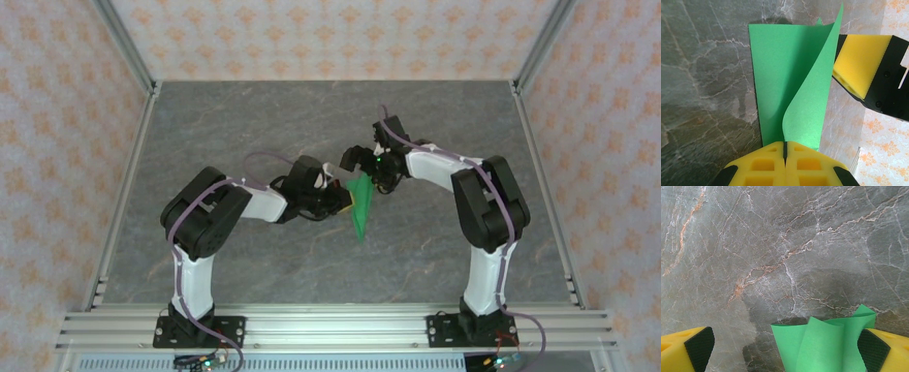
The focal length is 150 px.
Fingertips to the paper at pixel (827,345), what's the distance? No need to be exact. Approximately 1 inch.
